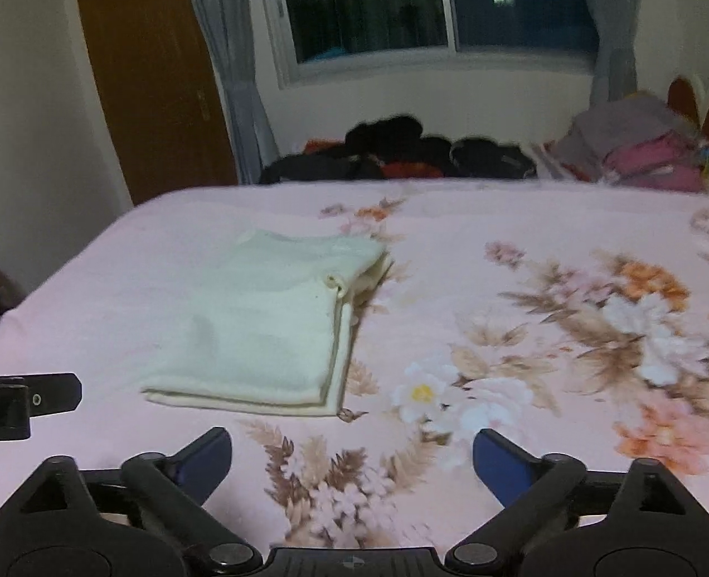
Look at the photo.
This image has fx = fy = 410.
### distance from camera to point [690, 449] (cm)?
Approximately 22.3cm.

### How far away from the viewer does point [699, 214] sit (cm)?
Roughly 53.6cm from the viewpoint.

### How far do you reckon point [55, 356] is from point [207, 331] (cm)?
~23.8cm

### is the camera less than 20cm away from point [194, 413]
no

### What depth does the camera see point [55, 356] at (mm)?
The depth is 411mm.

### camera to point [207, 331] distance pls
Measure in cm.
That's 36.9cm.

